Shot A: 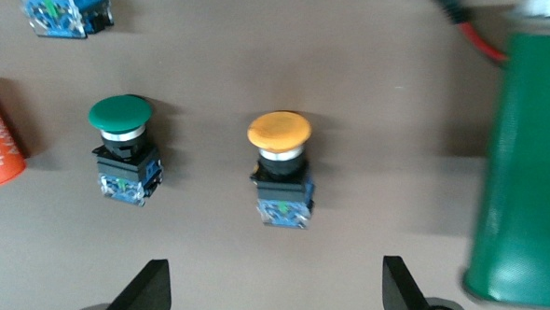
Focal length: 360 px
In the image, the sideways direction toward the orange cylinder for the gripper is left.
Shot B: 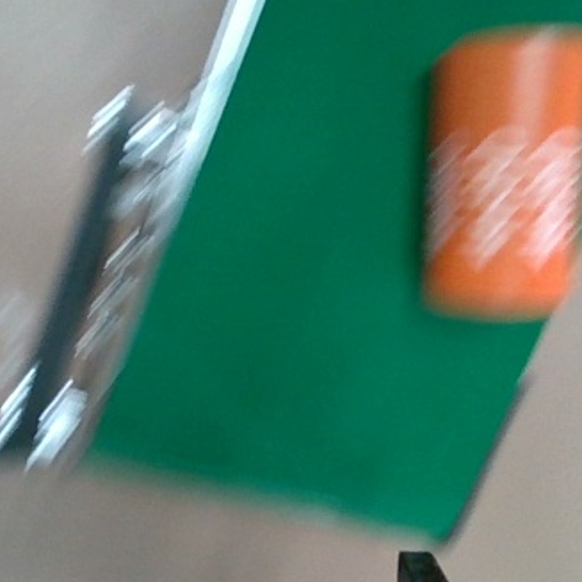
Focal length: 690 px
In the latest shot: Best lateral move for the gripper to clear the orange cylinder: left.
